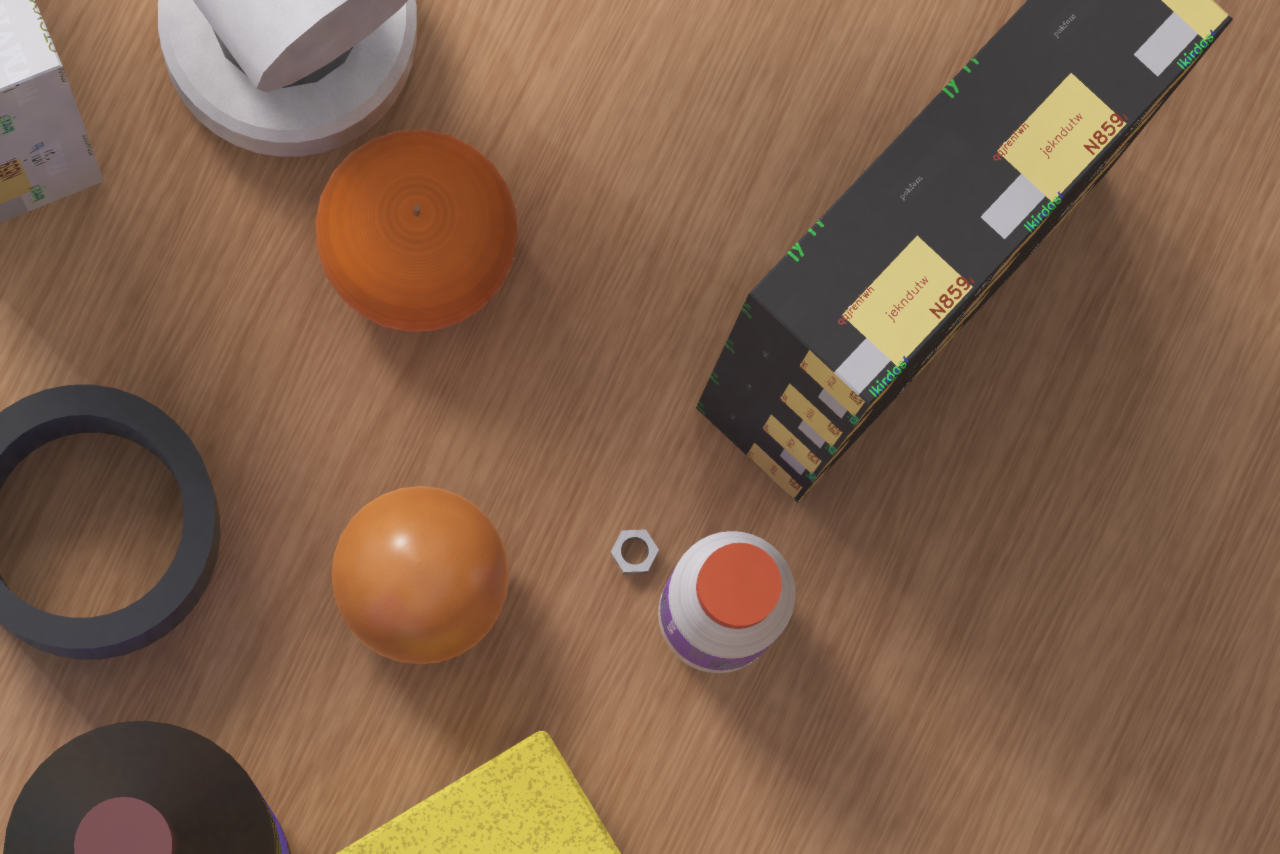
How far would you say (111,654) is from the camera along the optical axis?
1618 millimetres

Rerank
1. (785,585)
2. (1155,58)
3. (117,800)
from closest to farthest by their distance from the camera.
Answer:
1. (117,800)
2. (1155,58)
3. (785,585)

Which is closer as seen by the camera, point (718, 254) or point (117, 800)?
point (117, 800)

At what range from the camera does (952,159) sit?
140.4cm

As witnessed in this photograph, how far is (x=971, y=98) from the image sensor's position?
1.407 m

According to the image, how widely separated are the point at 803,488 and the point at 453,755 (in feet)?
0.553

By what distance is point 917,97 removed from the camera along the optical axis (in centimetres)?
167.7

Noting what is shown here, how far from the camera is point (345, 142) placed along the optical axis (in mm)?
1655

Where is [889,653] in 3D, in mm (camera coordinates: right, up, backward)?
(96, -87, -1646)

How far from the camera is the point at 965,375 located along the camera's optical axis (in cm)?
166.2

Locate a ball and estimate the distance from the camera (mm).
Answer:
(420,575), 1573 mm

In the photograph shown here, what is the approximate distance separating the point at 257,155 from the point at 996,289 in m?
0.291

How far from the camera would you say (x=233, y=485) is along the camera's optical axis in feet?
5.384

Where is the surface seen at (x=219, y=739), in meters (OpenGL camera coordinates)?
(-0.160, -0.119, -1.627)

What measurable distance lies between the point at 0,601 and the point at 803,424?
311 millimetres

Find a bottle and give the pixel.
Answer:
[726,602]

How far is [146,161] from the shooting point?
1.657 metres

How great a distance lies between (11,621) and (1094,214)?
1.472 feet
